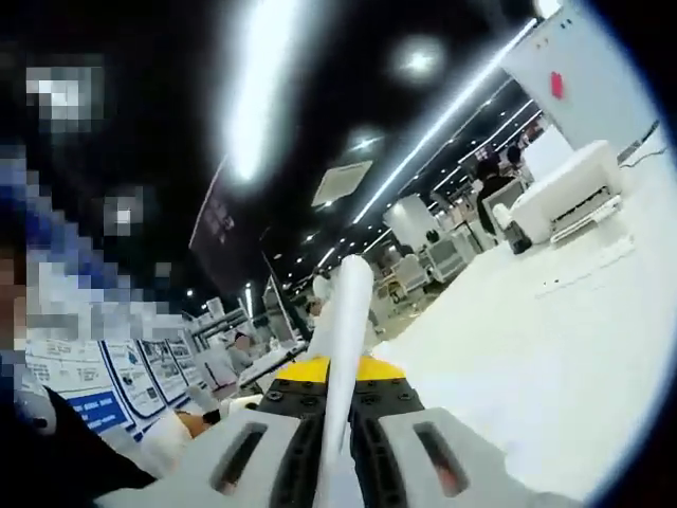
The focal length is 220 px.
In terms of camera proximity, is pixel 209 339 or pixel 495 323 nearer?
pixel 495 323

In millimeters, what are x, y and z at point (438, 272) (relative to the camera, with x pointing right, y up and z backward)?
(1363, -211, -2858)

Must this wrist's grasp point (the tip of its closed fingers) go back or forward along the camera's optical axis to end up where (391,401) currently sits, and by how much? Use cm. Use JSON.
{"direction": "back", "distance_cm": 5.7}

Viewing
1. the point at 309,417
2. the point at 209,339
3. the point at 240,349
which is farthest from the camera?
the point at 209,339

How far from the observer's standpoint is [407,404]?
68 mm

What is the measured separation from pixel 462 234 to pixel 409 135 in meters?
2.004

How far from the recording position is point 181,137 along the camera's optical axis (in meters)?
1.520

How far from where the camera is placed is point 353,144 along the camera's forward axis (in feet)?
10.148

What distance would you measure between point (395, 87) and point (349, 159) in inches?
51.47

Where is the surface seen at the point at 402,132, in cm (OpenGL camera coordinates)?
(109.2, 216.0, -332.6)

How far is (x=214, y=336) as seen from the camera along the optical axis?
4104 mm

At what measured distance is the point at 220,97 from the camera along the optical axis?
1.422 metres

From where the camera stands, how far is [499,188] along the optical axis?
4.492 feet

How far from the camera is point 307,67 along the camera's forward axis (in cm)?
159.2

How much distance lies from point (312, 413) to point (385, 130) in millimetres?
3750

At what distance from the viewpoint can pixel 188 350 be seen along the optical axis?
10.367ft

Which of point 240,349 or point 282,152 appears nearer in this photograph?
point 282,152

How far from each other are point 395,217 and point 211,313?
4.472 metres

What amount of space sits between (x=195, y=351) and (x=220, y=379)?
0.767 metres

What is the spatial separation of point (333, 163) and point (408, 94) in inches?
62.32

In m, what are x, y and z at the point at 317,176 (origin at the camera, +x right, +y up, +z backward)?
(-0.326, 1.217, -3.184)

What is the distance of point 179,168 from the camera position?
71.09 inches

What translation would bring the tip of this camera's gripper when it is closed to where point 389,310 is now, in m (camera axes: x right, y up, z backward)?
(1.007, -1.028, -4.224)

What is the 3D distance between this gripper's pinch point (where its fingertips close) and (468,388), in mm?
234

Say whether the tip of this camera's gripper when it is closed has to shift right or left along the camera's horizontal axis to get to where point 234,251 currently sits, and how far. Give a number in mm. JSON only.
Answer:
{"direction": "left", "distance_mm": 438}

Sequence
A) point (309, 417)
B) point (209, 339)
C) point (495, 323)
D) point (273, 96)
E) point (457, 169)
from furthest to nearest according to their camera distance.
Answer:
point (457, 169)
point (209, 339)
point (273, 96)
point (495, 323)
point (309, 417)
